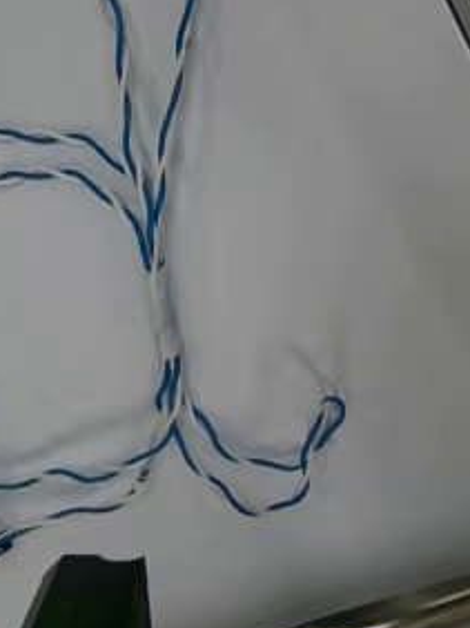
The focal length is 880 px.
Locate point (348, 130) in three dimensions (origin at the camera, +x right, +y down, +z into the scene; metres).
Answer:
(0.021, -0.033, 0.157)

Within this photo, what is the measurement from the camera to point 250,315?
0.581 feet

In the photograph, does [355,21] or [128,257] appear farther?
[128,257]

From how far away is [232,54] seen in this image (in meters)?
0.155

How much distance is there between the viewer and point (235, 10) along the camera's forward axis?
0.151 metres

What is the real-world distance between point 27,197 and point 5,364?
0.038 metres

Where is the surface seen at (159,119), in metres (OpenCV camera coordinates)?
(-0.014, -0.036, 0.163)

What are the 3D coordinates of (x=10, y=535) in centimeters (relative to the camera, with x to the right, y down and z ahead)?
(-5.0, 4.8, 21.4)

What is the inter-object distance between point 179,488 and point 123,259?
0.053 metres

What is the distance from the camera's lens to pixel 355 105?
154 mm

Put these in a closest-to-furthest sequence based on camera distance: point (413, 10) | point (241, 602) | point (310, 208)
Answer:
point (413, 10) → point (310, 208) → point (241, 602)

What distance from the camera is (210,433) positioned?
19.1cm

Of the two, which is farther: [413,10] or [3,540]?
[3,540]

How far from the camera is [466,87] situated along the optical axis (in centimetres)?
14.9

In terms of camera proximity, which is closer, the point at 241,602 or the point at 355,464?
the point at 355,464

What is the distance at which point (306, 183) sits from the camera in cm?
16.3

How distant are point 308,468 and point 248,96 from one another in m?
0.079

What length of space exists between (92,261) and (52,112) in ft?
0.101

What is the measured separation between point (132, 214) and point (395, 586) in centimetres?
9.8

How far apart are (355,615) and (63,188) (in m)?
0.112

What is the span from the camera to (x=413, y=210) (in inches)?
6.33

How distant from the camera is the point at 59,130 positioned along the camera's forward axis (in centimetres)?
16.8

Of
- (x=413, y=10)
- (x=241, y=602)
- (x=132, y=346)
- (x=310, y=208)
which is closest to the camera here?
(x=413, y=10)
